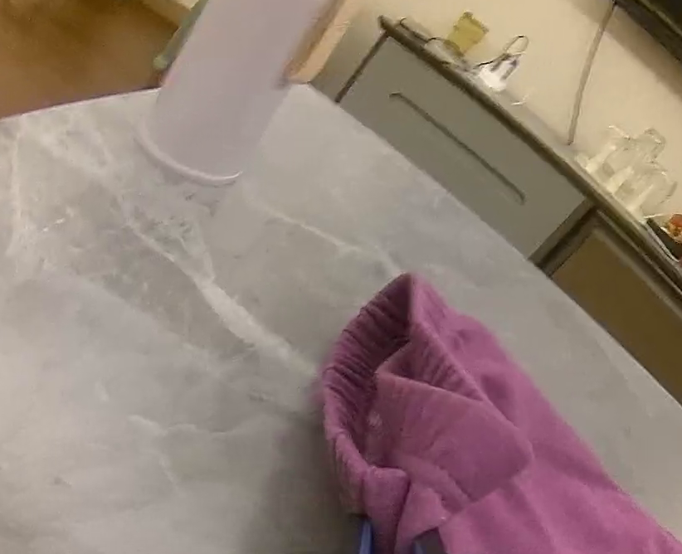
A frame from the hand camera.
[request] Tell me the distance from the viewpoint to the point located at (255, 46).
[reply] Roughly 30.3 cm
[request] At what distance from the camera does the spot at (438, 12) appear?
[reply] Roughly 171.5 cm
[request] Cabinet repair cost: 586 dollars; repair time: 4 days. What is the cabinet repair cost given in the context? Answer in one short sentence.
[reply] The cabinet repair cost is 586 dollars.
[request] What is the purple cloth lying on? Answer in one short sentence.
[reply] The purple cloth is lying on the grey table.
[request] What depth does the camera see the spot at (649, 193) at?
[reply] Roughly 143.4 cm
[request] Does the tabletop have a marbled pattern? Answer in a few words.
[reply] Yes, it does.
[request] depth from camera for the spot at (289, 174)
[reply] Roughly 41.9 cm
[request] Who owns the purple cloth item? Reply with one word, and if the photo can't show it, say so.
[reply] Unknown
